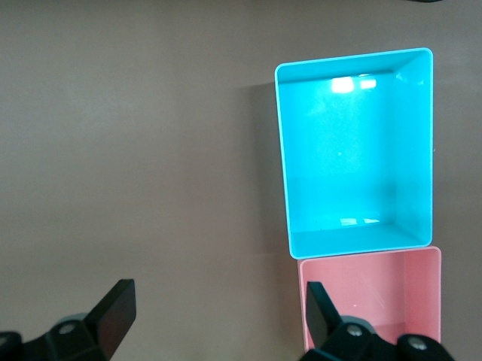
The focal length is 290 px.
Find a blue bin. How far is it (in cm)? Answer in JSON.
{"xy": [355, 114], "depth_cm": 55.5}
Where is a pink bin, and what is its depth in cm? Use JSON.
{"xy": [388, 289], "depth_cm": 61.3}
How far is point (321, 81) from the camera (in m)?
0.55
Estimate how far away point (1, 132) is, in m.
0.57
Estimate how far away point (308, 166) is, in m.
0.57
